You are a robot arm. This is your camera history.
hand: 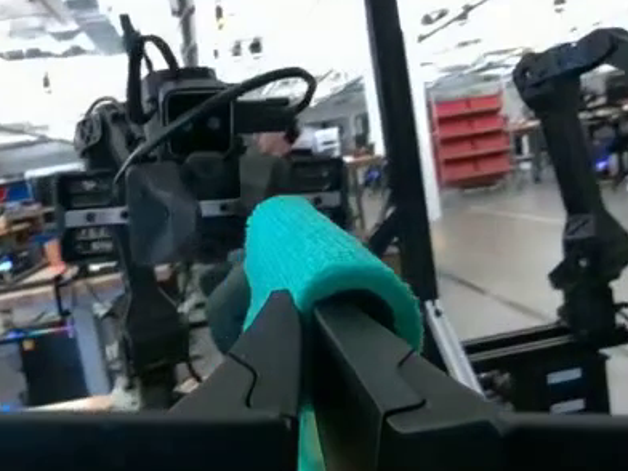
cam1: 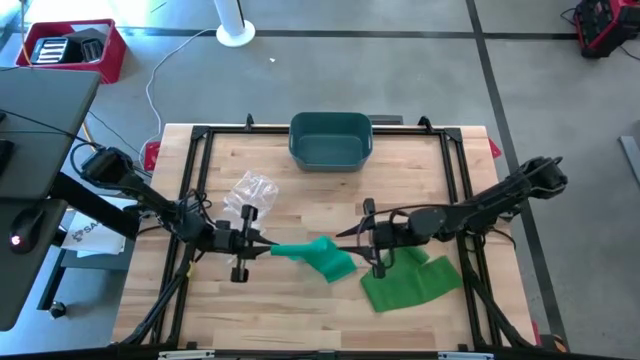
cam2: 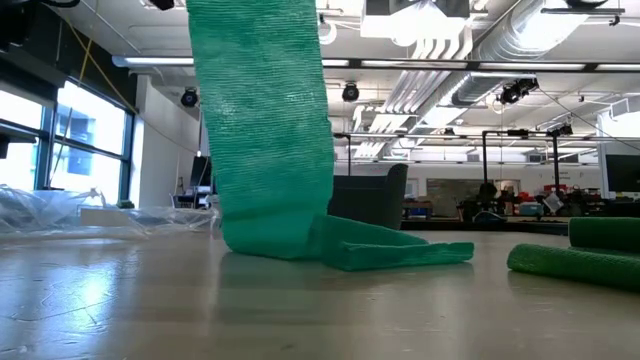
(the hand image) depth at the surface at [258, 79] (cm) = 32
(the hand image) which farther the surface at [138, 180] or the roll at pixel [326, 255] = surface at [138, 180]
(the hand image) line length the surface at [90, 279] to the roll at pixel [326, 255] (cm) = 216
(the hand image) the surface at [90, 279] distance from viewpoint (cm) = 205
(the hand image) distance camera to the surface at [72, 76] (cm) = 482
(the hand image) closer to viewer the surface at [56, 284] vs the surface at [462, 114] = surface at [56, 284]
